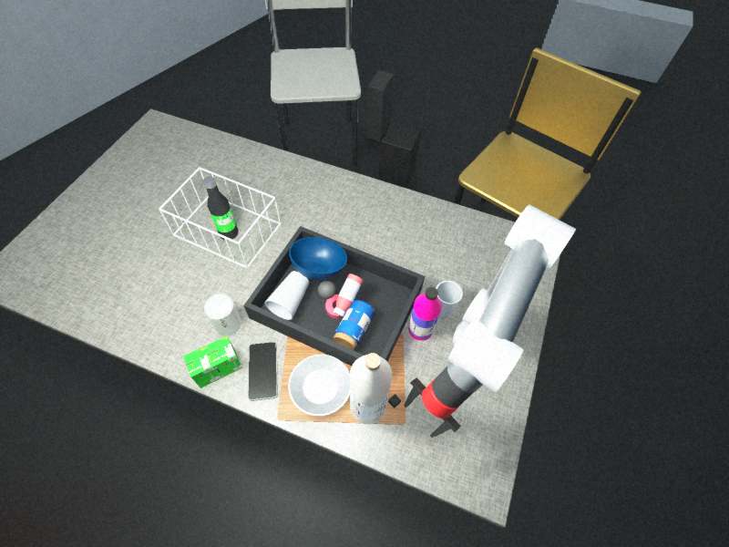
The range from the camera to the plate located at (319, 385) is 1.14 meters.
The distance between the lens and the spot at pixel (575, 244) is 2.28 meters.
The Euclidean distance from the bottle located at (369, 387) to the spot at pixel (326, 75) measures 1.84 meters.
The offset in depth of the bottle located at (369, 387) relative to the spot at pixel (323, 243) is -0.41 meters.
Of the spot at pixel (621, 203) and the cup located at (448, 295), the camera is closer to the cup located at (448, 295).
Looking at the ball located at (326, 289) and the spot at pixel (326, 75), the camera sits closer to the ball located at (326, 289).
